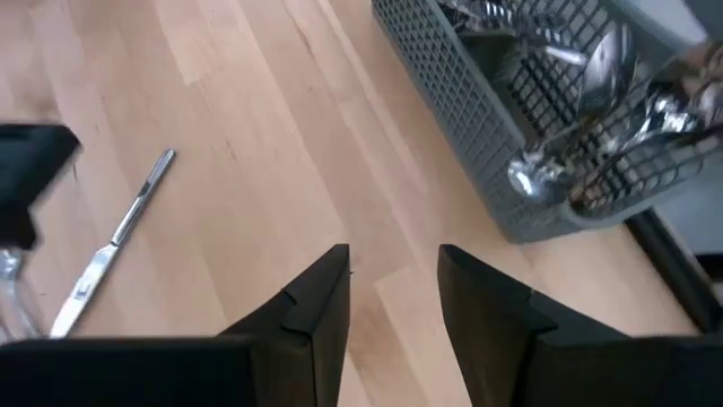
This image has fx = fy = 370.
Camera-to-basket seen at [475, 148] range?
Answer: 31.8 centimetres
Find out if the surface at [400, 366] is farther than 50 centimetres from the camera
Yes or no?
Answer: no
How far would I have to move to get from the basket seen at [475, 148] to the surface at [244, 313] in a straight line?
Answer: 26.3 centimetres
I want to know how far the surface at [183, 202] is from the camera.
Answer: 38.1 centimetres
